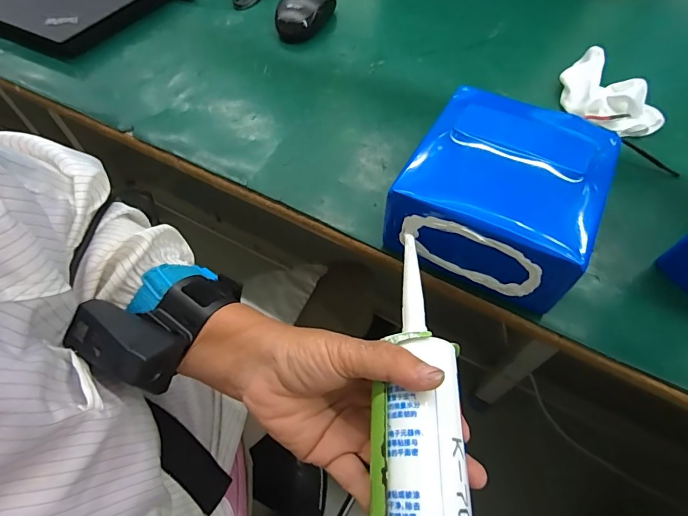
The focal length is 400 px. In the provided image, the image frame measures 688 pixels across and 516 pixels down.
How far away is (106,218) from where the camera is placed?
1.002 ft

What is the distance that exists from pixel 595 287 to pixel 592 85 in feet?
0.763

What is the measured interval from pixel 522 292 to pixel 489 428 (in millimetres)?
781

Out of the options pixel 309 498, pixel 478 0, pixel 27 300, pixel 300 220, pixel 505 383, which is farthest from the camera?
pixel 505 383

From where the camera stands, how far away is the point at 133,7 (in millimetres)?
557

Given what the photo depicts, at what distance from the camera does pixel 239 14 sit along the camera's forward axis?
0.585 metres

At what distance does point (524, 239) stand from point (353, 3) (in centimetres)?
52.4

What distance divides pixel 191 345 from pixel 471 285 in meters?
0.213

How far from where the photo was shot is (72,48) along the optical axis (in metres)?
0.519

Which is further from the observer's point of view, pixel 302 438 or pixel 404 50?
pixel 404 50

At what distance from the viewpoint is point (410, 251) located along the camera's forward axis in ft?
0.989

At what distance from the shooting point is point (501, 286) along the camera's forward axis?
0.307 m

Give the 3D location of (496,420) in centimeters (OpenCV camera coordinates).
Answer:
(36.0, 38.4, 94.6)

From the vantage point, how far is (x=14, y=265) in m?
0.174

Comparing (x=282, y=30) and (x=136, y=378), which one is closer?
(x=136, y=378)

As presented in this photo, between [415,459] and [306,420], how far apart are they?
3.13 inches

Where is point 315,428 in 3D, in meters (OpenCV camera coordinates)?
(-0.018, 0.108, 0.257)

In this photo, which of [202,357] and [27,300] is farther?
[202,357]

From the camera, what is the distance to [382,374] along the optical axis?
221mm

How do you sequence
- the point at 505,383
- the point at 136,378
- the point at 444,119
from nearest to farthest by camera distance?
1. the point at 136,378
2. the point at 444,119
3. the point at 505,383

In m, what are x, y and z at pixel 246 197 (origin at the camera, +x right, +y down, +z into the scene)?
(-0.094, -0.058, 0.397)

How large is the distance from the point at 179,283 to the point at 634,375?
330 millimetres

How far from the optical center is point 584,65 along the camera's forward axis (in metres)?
0.458
